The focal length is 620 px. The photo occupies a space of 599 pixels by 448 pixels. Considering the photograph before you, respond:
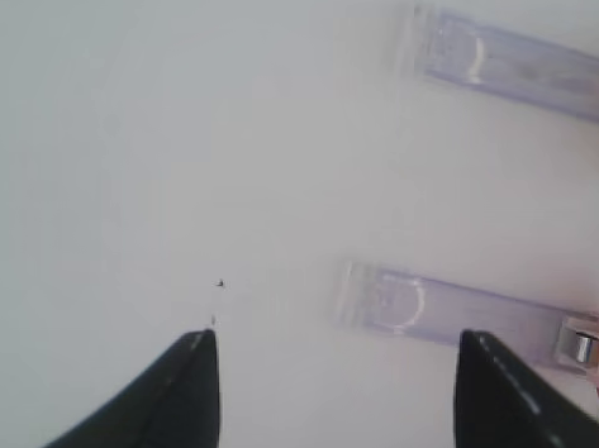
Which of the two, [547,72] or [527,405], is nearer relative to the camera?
[527,405]

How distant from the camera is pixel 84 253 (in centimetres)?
32.6

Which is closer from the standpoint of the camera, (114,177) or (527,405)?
(527,405)

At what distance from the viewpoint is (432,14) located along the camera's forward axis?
32.7 cm

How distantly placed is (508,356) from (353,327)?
0.24 meters

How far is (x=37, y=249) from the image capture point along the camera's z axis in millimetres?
324

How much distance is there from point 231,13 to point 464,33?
12.4 cm

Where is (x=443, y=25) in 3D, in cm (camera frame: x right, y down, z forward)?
(7.7, -10.6, 32.7)

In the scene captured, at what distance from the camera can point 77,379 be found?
0.33m

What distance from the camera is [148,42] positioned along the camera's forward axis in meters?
0.32

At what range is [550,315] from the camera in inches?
13.51

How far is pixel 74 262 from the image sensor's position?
1.068 feet

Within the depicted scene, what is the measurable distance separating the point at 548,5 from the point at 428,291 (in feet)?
0.55

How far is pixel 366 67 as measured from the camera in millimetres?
327

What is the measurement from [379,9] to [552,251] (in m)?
0.16

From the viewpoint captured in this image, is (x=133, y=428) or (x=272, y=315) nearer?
(x=133, y=428)

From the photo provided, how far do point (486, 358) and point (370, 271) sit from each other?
23.4 cm

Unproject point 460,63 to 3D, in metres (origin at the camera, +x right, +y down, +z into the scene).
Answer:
(0.087, -0.086, 0.330)

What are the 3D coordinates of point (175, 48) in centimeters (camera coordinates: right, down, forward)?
(-6.3, -8.9, 32.0)

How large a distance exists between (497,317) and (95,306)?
0.706ft

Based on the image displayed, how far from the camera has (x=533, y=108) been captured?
0.33 metres
